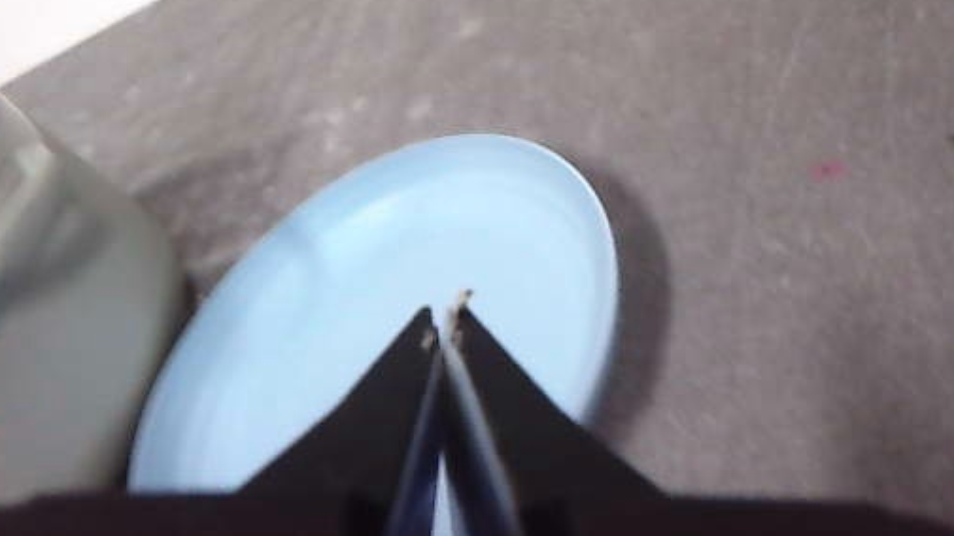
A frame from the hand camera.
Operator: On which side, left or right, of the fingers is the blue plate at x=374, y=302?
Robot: Left.
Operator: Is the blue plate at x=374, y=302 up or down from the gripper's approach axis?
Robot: Down.
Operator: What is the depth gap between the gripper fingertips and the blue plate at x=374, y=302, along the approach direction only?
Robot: Approximately 19.2cm.
